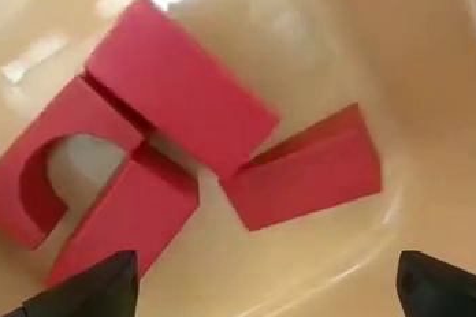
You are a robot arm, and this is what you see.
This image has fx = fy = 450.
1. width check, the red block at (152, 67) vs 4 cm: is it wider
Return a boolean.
False
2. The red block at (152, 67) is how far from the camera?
13.7 cm.
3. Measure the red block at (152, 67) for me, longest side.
around 5.7 cm
